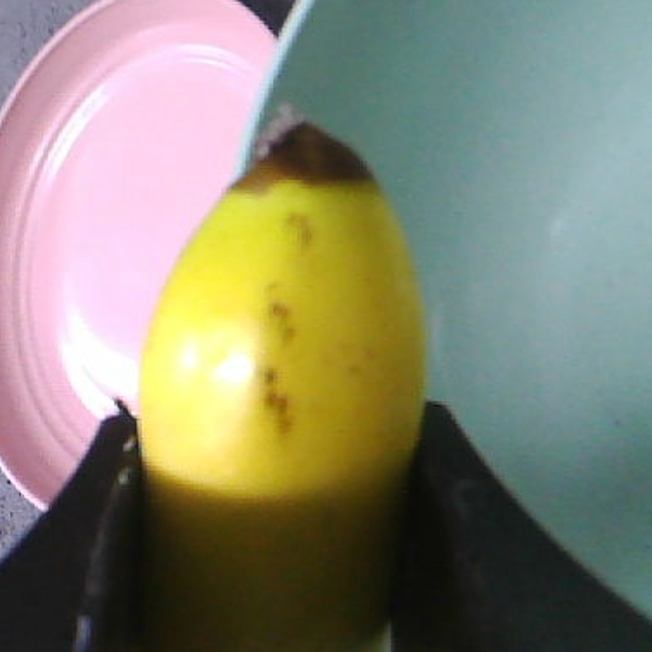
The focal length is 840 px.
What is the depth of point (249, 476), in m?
0.087
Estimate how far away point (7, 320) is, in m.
0.373
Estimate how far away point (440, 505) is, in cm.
8.6
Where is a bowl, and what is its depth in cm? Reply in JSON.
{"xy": [536, 31], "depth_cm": 19.7}
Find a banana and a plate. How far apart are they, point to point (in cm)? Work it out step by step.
Banana: at (284, 362), depth ≈ 8.7 cm
Plate: at (111, 154), depth ≈ 35.8 cm
Gap in the image plane ≈ 7.6 cm
Depth gap = 35.8 − 8.7 = 27.1 cm
Distance = √(gap in the image plane² + depth gap²) = √(7.6² + 27.1²) = 28.1 cm
